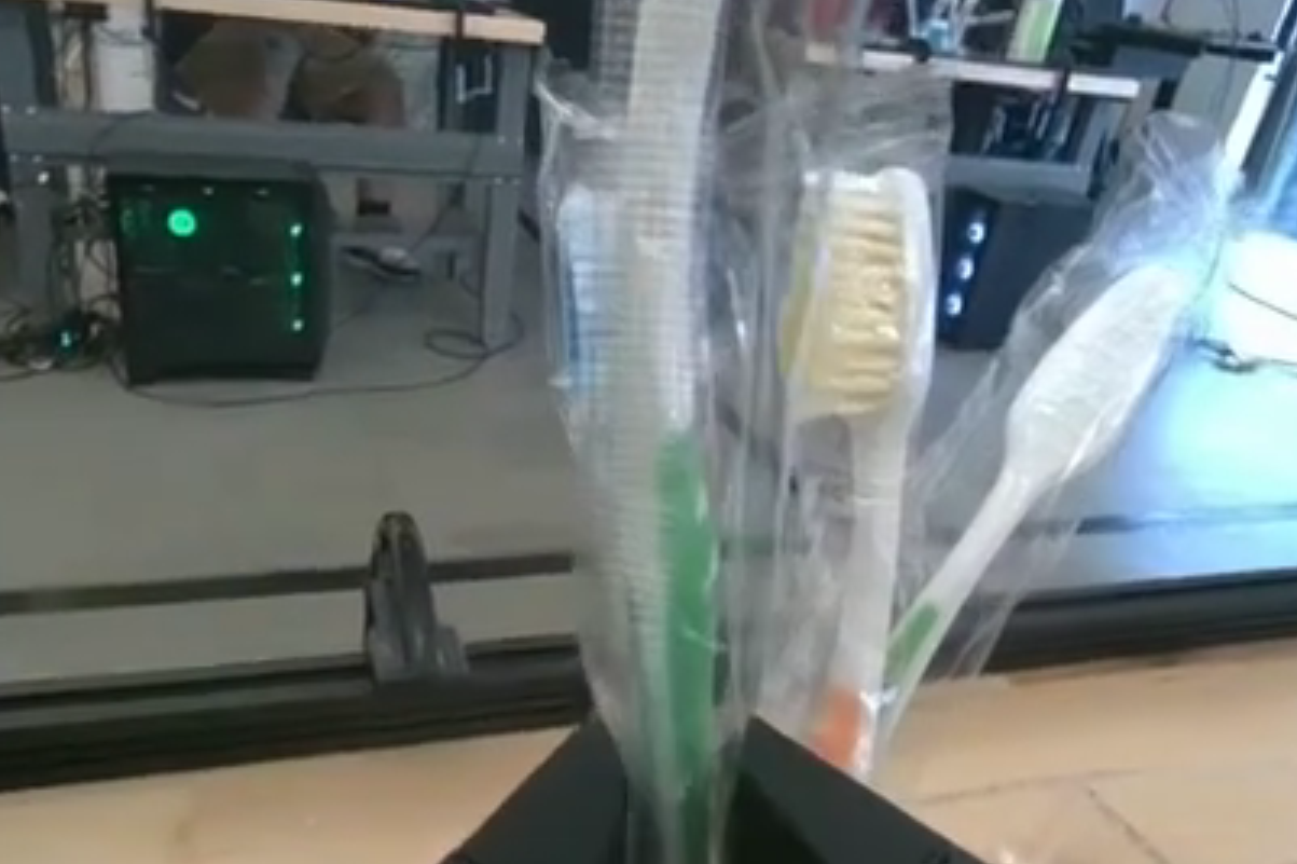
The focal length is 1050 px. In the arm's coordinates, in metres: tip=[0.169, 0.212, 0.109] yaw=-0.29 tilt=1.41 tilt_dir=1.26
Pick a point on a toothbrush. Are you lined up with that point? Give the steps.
Toothbrush: pixel (1088, 383)
Going straight down, the gripper lands at: (679, 758)
Error right in the image: about 0.051 m
Error up in the image: about 0.045 m
Image right, in the arm's axes = (cos(yaw), sin(yaw)) = (cos(-0.29), sin(-0.29)) = (0.958, -0.286)
Image up, in the arm's axes = (-sin(yaw), cos(yaw)) = (0.286, 0.958)
Move = error right * image right + error up * image up = 0.051 * (0.958, -0.286) + 0.045 * (0.286, 0.958) = (0.062, 0.029) m
Target = tip + move = (0.169, 0.212) + (0.062, 0.029) = (0.231, 0.241) m
Length of the move = sqrt(0.062^2 + 0.029^2) = 0.068 m
Lined up (within 0.02 m)? 0.068 >= 0.02, so no
